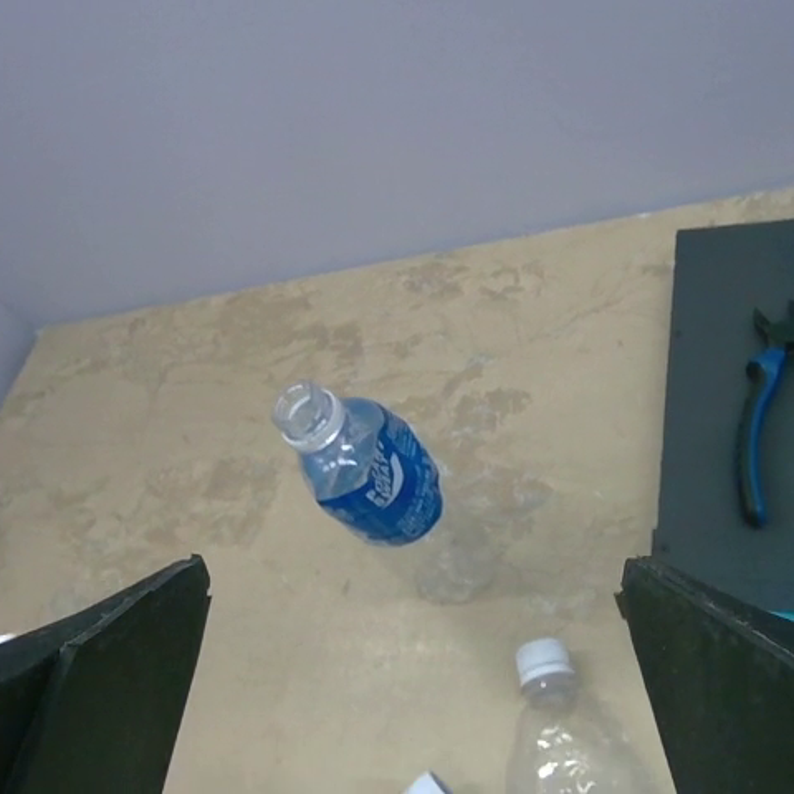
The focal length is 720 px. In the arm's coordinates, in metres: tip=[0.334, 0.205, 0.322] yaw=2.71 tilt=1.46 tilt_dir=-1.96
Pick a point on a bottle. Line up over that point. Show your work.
Bottle: pixel (368, 462)
Spot straight below the gripper: below the picture
Offset right in the picture: about -0.077 m
Offset up in the picture: about 0.142 m
Picture right, in the arm's axes = (cos(yaw), sin(yaw)) = (cos(2.71), sin(2.71)) = (-0.908, 0.418)
Picture up, in the arm's axes = (-sin(yaw), cos(yaw)) = (-0.418, -0.908)
Move = offset right * picture right + offset up * picture up = -0.077 * (-0.908, 0.418) + 0.142 * (-0.418, -0.908) = (0.011, -0.161) m
Goal = tip + move = (0.334, 0.205) + (0.011, -0.161) = (0.345, 0.044) m
Distance to move = sqrt(0.011^2 + (-0.161)^2) = 0.161 m
Lined up before moving (within 0.02 m)? 0.161 >= 0.02, so no
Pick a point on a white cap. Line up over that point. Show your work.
White cap: pixel (543, 657)
Spot straight below the gripper: below the picture
Offset right in the picture: about -0.030 m
Offset up in the picture: about 0.087 m
Picture right, in the arm's axes = (cos(yaw), sin(yaw)) = (cos(2.71), sin(2.71)) = (-0.908, 0.418)
Picture up, in the arm's axes = (-sin(yaw), cos(yaw)) = (-0.418, -0.908)
Move = offset right * picture right + offset up * picture up = -0.030 * (-0.908, 0.418) + 0.087 * (-0.418, -0.908) = (-0.009, -0.092) m
Goal = tip + move = (0.334, 0.205) + (-0.009, -0.092) = (0.325, 0.113) m
Distance to move = sqrt((-0.009)^2 + (-0.092)^2) = 0.092 m
Lined up before moving (within 0.02 m)? 0.092 >= 0.02, so no
